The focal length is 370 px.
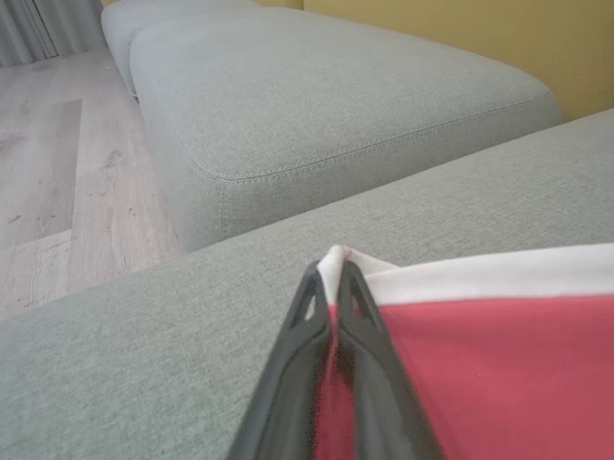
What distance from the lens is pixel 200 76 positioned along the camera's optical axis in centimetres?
59.9

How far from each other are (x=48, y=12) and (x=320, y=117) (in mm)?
3181

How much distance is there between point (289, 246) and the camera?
8.59 inches

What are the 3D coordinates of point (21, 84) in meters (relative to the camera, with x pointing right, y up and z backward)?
(-1.653, 0.846, -2.206)

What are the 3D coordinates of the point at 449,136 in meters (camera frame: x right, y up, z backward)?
(0.175, 0.115, -0.445)

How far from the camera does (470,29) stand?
0.695 meters

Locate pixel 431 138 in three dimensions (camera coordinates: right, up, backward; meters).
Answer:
(0.150, 0.111, -0.438)

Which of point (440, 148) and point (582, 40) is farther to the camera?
point (582, 40)

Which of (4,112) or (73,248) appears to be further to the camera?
(4,112)

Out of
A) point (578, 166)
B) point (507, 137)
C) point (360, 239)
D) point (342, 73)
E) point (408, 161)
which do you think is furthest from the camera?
point (342, 73)

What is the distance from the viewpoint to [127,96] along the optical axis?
70.83 inches

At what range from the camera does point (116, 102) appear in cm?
173.4

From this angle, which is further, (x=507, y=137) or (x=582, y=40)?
(x=582, y=40)

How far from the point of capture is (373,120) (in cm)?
43.3

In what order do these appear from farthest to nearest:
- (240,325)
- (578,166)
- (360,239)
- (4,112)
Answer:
(4,112) → (578,166) → (360,239) → (240,325)

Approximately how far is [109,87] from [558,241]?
2228 mm

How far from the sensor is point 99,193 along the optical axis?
107.9cm

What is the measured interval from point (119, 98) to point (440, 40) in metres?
1.540

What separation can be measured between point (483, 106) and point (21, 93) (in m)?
2.430

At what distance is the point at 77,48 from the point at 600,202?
11.384ft

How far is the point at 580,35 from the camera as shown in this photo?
0.521 meters

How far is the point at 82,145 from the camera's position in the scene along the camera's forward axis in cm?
136.4

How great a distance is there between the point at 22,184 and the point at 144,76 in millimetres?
673
